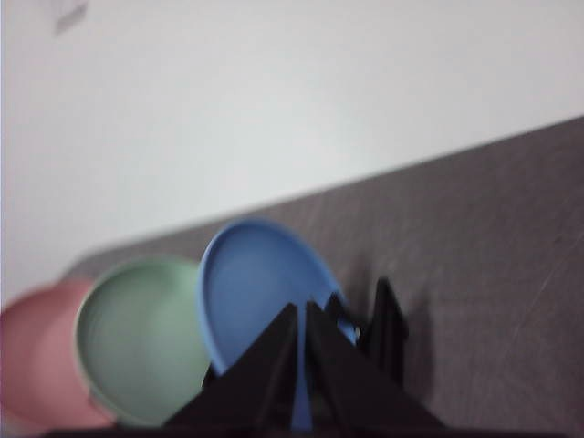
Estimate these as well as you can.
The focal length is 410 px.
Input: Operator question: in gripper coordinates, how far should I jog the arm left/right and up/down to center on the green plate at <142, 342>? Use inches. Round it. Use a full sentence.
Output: Aligning the claw with the green plate at <142, 342> in the gripper's frame takes 7 in to the left and 8 in down.
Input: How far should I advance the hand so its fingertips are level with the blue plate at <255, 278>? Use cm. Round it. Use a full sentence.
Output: The approach-axis offset between the TCP and the blue plate at <255, 278> is 24 cm.
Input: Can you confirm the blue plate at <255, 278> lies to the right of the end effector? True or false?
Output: False
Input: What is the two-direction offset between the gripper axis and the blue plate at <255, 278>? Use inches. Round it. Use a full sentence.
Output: Aligning the claw with the blue plate at <255, 278> in the gripper's own frame takes 2 in to the left and 5 in down.
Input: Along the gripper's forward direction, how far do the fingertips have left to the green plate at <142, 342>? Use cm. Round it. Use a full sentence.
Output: To be level with the green plate at <142, 342>, the gripper must still advance 26 cm.
